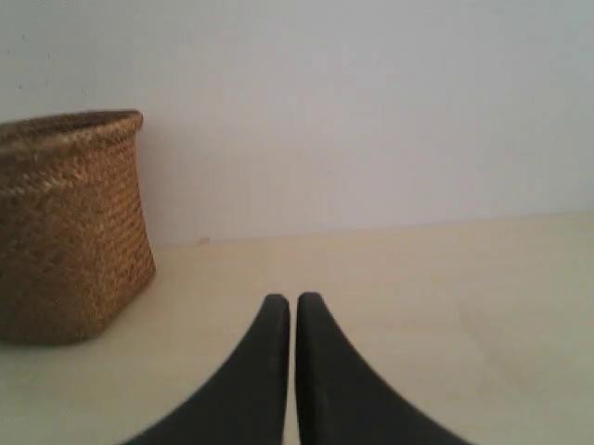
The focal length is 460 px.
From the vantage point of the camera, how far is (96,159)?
47.1cm

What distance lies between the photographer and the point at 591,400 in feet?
1.126

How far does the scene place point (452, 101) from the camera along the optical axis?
2.000ft

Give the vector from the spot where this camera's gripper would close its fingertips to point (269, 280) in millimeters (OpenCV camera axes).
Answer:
(-33, 68, 467)

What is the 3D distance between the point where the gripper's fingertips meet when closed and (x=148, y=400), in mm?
348

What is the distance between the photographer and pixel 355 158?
65.0 cm

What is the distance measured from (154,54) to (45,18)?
0.154 m

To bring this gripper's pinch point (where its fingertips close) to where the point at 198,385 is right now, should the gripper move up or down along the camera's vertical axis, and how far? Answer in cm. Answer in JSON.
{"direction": "down", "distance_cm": 13.4}

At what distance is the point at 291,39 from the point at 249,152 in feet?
0.541

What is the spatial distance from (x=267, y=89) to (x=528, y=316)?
0.413m

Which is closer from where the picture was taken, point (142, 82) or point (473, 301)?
point (473, 301)

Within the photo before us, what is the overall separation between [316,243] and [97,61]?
39.6cm

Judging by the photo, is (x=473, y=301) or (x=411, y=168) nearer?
(x=473, y=301)

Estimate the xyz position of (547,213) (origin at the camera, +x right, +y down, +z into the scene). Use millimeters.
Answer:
(362, 15, 664)

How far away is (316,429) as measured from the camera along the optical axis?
0.216 feet

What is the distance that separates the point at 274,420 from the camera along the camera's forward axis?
64 millimetres

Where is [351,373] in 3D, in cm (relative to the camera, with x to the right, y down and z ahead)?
(1.0, 3.0, 8.0)

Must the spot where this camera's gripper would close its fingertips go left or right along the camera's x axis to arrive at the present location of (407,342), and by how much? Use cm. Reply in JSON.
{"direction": "right", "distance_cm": 10.7}

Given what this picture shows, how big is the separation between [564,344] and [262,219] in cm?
42.3

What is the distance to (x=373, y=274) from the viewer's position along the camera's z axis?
0.564 m

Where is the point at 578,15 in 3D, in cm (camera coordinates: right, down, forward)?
(34.3, -22.8, 55.8)

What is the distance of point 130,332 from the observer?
20.34 inches

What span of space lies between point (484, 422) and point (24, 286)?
44.8 centimetres

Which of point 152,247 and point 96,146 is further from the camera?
point 152,247

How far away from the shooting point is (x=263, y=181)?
67.4 cm
